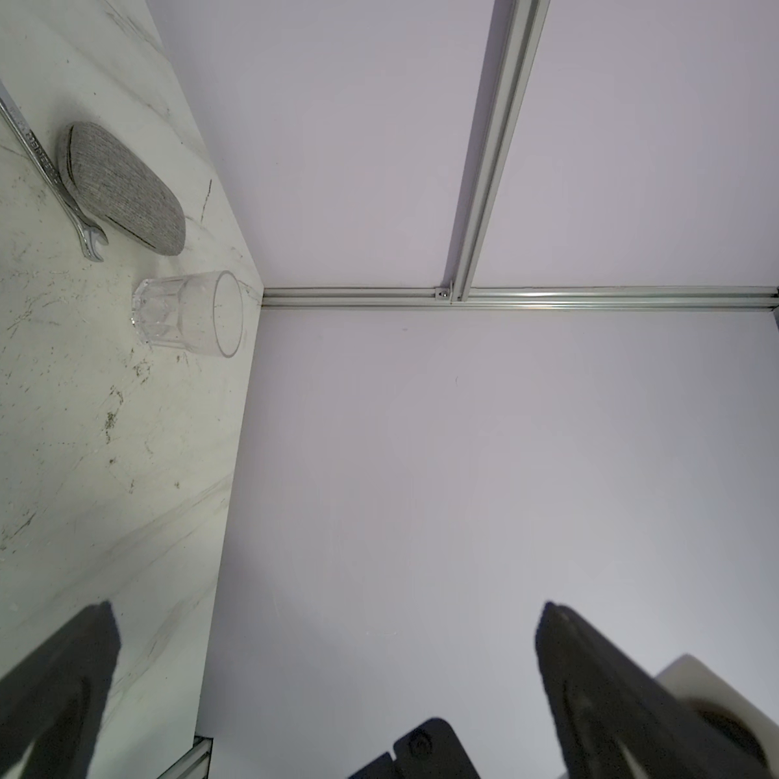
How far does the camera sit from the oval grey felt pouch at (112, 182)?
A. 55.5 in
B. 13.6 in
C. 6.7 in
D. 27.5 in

B

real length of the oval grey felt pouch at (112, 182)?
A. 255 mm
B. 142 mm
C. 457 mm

B

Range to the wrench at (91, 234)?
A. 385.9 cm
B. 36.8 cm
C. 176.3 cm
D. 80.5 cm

B

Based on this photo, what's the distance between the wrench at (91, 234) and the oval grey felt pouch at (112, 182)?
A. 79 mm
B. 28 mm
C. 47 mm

C

